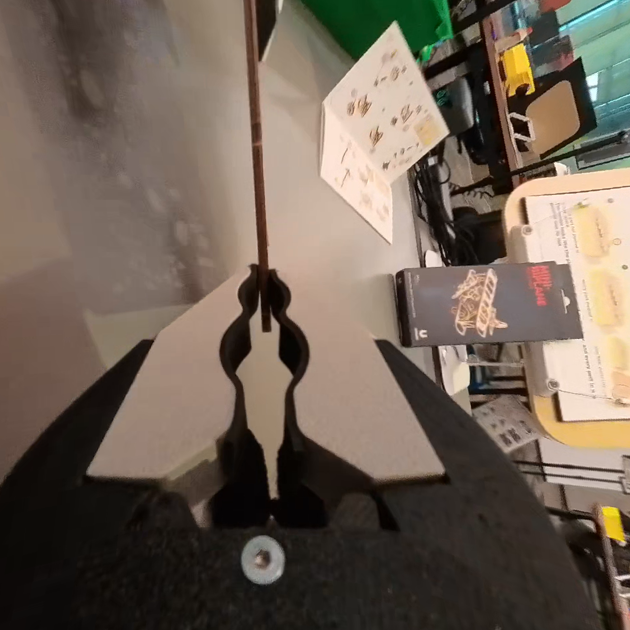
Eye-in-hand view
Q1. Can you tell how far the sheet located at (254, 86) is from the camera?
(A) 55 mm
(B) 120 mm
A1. (B)

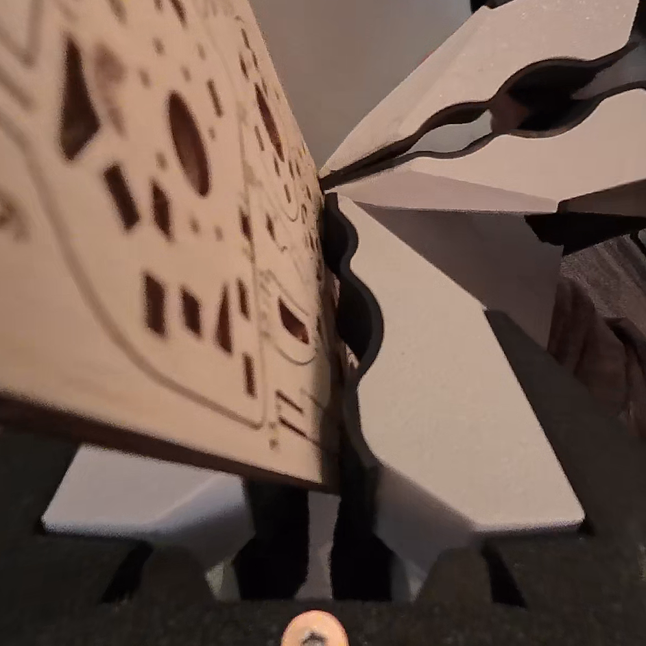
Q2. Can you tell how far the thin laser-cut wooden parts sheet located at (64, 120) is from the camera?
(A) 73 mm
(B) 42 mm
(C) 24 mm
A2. (B)

